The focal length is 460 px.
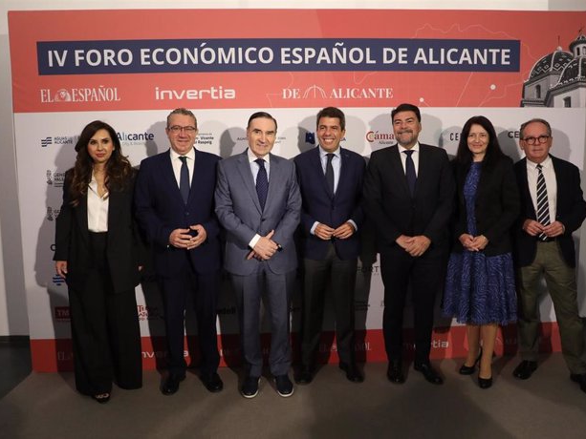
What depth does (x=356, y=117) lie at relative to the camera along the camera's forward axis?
3558 millimetres

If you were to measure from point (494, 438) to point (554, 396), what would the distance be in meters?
0.77

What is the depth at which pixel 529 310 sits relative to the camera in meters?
3.32

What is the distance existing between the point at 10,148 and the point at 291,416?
3.33 m

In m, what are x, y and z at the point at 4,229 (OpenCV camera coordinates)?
(-2.60, 0.09, 4.17)

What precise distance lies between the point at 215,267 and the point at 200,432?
1.01 meters

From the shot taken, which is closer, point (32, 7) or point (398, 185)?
point (398, 185)

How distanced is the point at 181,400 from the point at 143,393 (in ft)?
1.03

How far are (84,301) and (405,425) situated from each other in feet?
7.21

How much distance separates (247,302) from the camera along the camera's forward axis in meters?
3.05

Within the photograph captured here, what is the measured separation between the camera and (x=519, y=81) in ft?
11.8

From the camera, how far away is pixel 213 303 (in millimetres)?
3144

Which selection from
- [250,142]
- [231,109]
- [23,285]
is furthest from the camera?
[23,285]

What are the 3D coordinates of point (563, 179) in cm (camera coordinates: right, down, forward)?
(185, -27, 314)

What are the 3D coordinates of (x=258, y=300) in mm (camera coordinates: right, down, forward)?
(-229, 539, 3075)

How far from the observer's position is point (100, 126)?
117 inches

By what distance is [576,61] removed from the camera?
358cm

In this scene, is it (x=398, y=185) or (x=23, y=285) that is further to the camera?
(x=23, y=285)

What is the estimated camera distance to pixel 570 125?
3.64 m

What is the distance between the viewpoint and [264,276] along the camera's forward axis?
3.09 metres

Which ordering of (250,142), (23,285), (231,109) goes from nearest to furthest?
(250,142) → (231,109) → (23,285)

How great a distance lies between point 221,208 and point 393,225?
114 cm

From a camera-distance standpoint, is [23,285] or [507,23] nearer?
[507,23]
